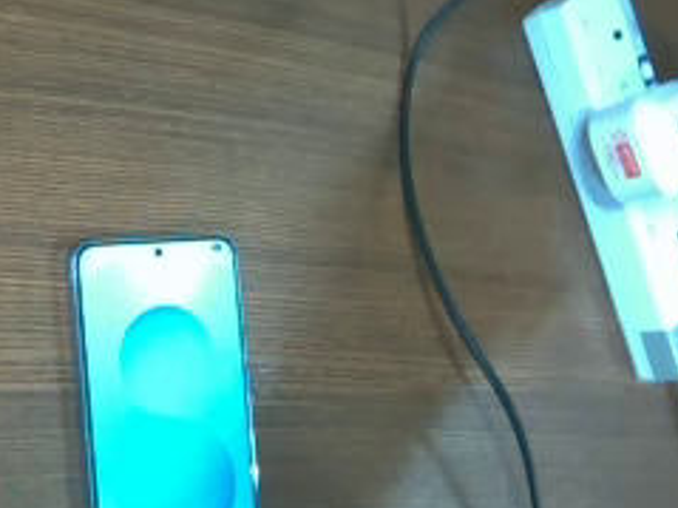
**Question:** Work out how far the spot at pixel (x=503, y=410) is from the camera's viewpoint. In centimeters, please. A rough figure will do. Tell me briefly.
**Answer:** In this image, the depth of the spot at pixel (x=503, y=410) is roughly 47 centimeters.

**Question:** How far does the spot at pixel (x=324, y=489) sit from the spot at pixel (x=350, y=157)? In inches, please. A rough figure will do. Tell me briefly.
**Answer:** The distance from the spot at pixel (x=350, y=157) to the spot at pixel (x=324, y=489) is 6 inches.

